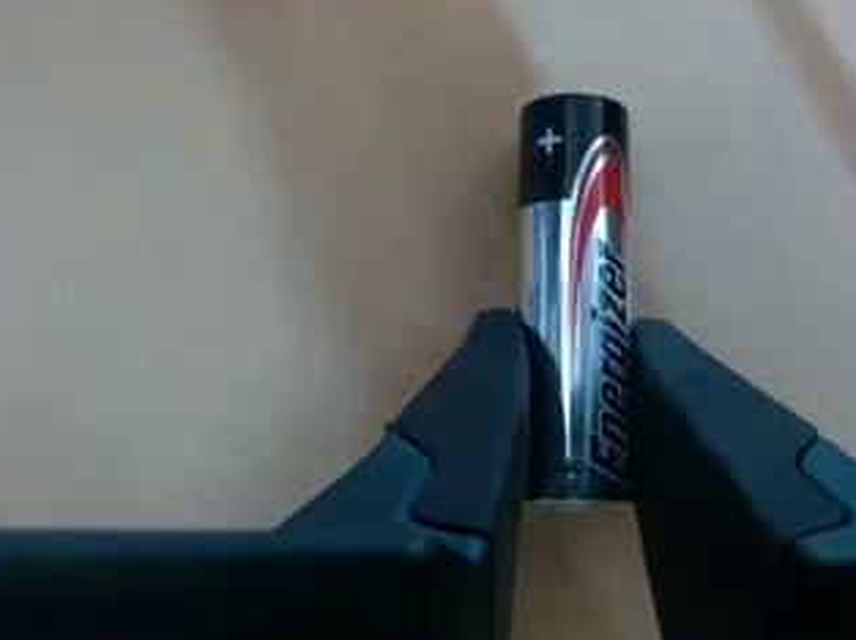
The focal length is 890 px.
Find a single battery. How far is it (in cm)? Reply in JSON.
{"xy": [572, 299], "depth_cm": 9.9}
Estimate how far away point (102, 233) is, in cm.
10.6
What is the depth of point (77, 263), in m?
0.10
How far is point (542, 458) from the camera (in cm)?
9.4
